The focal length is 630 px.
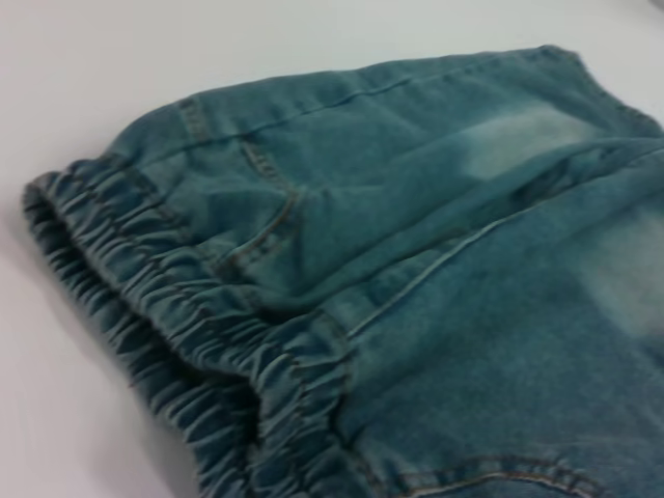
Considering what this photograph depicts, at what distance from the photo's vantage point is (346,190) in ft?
1.063

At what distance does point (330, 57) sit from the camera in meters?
0.439

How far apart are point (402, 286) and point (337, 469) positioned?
91 millimetres

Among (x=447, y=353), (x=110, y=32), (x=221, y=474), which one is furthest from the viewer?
(x=110, y=32)

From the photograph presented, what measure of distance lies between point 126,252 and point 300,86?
0.565ft

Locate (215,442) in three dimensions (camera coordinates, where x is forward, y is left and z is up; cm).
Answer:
(22.8, 3.9, -6.8)

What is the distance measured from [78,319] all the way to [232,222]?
77 mm

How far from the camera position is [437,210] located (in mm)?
344

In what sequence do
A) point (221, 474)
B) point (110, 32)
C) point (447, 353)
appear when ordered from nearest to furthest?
1. point (221, 474)
2. point (447, 353)
3. point (110, 32)

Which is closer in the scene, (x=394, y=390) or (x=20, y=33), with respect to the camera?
(x=394, y=390)

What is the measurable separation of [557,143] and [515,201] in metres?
0.106

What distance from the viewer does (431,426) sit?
26.1 cm

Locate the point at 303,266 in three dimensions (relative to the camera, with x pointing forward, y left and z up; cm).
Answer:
(29.0, 1.0, -0.6)

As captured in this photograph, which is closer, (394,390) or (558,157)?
(394,390)

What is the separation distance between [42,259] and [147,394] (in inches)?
2.96

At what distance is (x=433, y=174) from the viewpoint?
14.32 inches

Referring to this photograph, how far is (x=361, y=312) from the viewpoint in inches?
10.66

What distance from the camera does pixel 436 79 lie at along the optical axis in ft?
1.495

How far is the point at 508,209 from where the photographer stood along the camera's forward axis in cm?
36.5

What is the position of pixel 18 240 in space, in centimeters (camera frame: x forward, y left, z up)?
(26.2, 12.6, 0.5)

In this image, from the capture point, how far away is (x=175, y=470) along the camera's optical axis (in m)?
0.227

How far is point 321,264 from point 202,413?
9.2 cm

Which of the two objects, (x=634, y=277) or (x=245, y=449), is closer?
(x=245, y=449)
